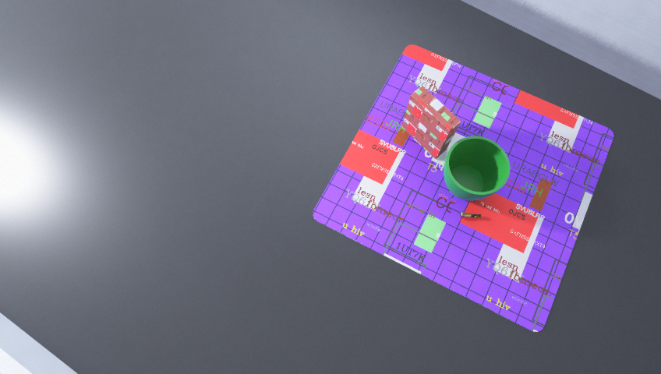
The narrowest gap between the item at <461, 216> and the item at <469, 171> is 1.8 centimeters.
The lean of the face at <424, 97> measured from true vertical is 90 degrees.
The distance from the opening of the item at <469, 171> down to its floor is 6.8 centimeters.
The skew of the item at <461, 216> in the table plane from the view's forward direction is 85 degrees.
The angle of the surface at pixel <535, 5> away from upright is 0 degrees.
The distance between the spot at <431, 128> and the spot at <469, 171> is 10.7 centimeters.
